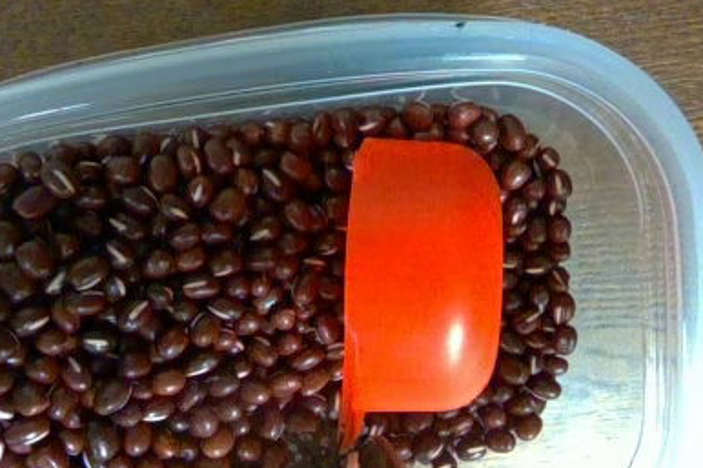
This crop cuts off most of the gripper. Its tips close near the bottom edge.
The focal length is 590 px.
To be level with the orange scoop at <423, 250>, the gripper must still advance 0.029 metres.
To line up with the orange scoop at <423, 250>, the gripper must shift right.
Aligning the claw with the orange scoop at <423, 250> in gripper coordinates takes 0.013 metres to the right and 0.025 metres up.
